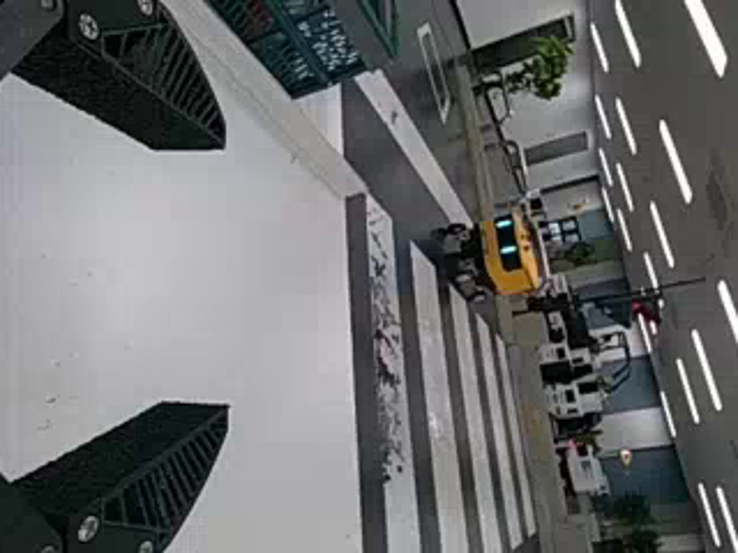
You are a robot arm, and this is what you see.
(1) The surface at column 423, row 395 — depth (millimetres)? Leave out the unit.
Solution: 3142
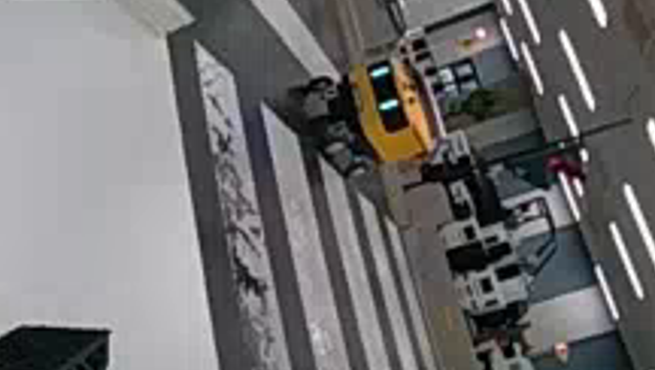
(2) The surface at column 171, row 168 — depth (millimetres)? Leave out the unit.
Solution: 696
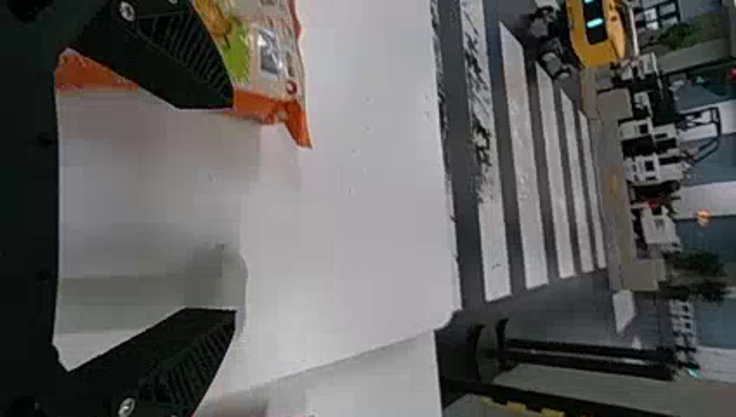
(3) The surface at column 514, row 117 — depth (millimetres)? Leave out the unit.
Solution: 3203
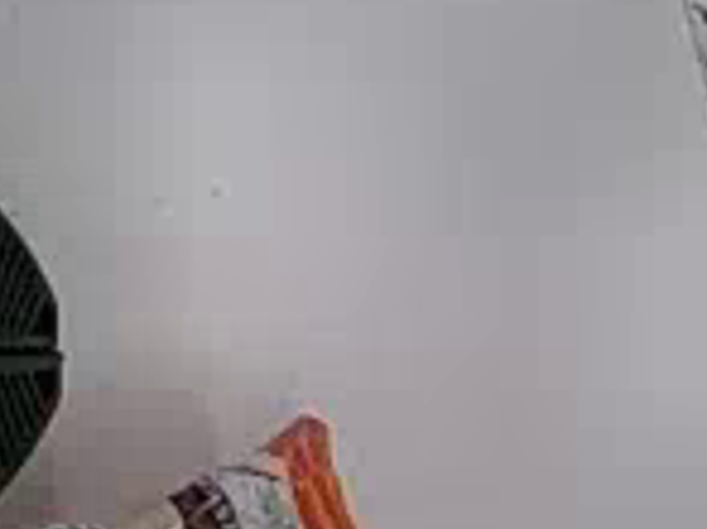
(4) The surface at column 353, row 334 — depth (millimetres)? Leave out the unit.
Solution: 302
